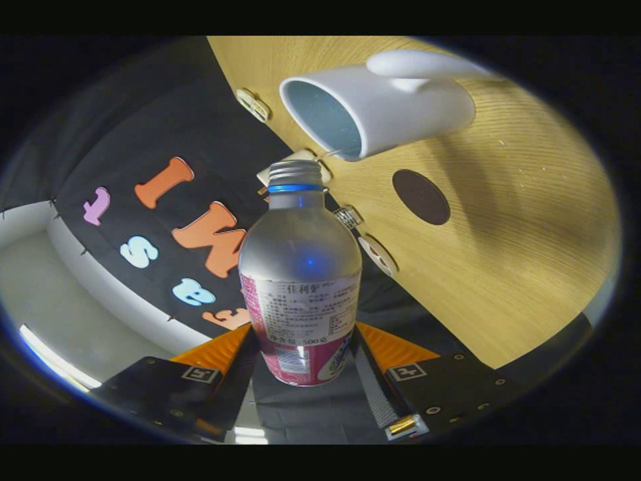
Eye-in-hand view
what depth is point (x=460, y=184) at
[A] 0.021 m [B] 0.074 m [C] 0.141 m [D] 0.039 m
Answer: C
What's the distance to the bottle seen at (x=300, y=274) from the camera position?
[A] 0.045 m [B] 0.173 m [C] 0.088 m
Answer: C
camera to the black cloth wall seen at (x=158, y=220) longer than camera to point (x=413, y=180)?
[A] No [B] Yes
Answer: B
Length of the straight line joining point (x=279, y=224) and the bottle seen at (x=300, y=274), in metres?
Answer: 0.027 m
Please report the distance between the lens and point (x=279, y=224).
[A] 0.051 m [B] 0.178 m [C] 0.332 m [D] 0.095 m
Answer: D
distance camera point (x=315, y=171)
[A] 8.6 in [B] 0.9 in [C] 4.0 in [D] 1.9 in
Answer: C
